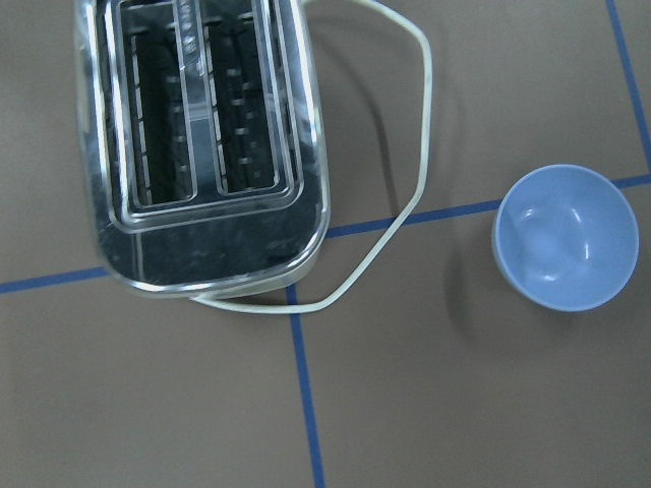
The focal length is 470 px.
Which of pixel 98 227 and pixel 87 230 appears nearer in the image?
pixel 98 227

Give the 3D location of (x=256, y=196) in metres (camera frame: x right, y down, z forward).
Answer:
(-0.043, -0.031, 0.298)

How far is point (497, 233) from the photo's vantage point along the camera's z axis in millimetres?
432

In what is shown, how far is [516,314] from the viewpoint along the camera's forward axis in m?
0.480

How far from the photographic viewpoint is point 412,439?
1.507ft

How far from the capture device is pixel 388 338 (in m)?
0.470

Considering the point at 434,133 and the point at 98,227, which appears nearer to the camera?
the point at 98,227

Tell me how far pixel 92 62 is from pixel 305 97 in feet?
0.464

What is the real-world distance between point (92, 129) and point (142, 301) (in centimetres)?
21.2

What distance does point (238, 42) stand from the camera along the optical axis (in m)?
0.378

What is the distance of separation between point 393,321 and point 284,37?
28.4 centimetres

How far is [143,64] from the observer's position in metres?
0.358

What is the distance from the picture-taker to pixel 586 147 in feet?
1.657

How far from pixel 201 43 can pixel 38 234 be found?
0.288m

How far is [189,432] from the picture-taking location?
45.3cm

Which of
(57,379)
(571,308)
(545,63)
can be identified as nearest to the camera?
(571,308)

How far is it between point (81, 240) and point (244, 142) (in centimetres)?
20.9

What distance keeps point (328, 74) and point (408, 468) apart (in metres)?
0.407

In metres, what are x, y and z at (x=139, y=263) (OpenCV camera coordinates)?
(-0.114, 0.011, 0.290)

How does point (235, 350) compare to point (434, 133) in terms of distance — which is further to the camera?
point (434, 133)

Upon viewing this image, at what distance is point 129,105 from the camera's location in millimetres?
315

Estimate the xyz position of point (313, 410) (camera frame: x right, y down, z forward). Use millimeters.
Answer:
(-11, 160, 459)

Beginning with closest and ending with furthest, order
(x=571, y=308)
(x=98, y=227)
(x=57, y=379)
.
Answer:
(x=98, y=227)
(x=571, y=308)
(x=57, y=379)
